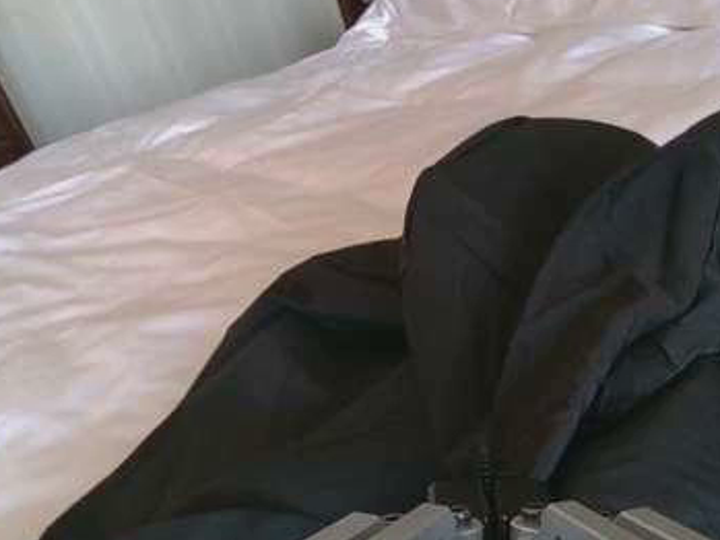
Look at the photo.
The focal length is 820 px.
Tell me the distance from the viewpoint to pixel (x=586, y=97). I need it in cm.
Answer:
89.1
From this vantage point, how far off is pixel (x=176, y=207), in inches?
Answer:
38.9
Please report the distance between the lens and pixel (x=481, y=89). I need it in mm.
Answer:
1073
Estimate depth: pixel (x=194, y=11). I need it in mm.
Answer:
3644
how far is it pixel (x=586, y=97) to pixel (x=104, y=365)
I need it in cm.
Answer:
57.8
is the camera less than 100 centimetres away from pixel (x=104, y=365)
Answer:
Yes.
